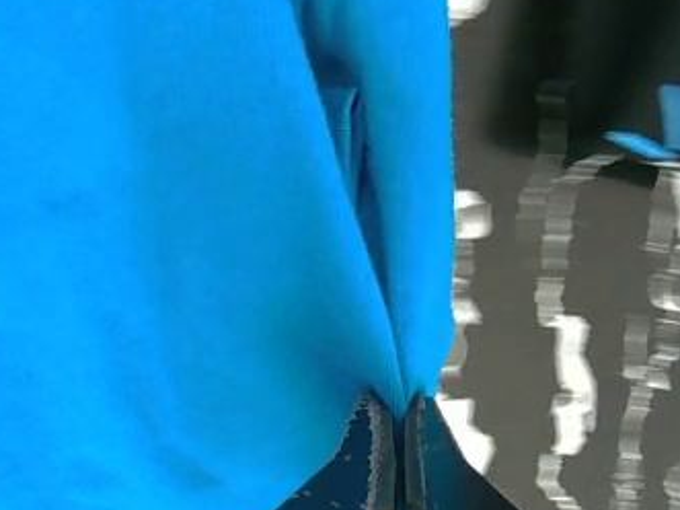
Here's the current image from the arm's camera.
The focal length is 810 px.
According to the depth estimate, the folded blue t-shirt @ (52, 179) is 18.6 centimeters from the camera.
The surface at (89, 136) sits 18.4 centimeters from the camera.
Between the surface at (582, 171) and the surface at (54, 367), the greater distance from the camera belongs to the surface at (582, 171).
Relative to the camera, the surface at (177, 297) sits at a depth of 17.8 centimeters.
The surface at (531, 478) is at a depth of 28.1 centimeters.
